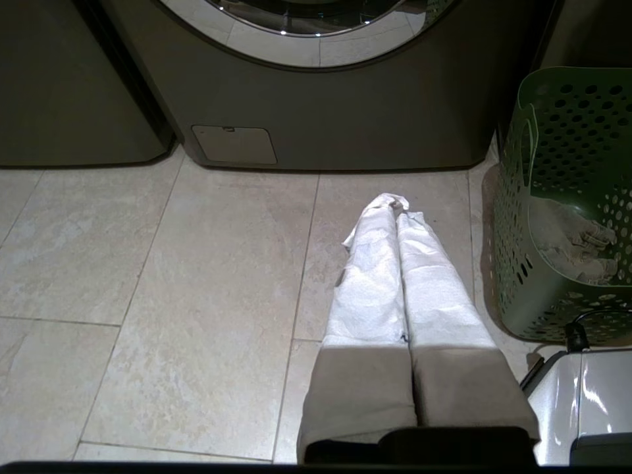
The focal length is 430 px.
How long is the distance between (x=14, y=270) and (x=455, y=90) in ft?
3.102

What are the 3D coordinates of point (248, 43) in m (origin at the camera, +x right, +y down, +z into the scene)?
(-0.106, -0.308, 0.695)

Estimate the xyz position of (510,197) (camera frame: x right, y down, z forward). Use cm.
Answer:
(29.0, -5.9, 61.5)

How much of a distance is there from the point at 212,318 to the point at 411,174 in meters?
0.513

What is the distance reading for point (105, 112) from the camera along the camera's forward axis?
0.894m

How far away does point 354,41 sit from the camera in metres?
0.677

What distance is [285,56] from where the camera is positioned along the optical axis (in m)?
0.711

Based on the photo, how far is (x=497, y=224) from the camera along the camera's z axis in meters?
0.709

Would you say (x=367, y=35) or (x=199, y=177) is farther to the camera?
(x=199, y=177)

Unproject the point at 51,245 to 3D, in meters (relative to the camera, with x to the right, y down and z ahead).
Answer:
(-0.557, 0.017, 0.955)

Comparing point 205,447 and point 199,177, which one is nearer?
point 205,447

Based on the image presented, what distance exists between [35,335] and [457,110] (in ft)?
2.953

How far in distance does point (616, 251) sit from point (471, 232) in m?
0.267

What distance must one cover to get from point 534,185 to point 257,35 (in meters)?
0.608

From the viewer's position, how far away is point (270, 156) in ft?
3.040

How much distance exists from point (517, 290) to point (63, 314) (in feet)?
2.719

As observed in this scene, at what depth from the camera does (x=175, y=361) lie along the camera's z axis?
0.789 m

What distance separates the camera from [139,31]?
2.307ft

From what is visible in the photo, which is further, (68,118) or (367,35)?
(68,118)

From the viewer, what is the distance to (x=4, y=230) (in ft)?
3.252

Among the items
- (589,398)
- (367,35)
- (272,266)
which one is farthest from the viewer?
(272,266)

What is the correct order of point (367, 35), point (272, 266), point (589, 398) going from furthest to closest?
point (272, 266), point (367, 35), point (589, 398)

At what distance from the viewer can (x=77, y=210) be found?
0.995m
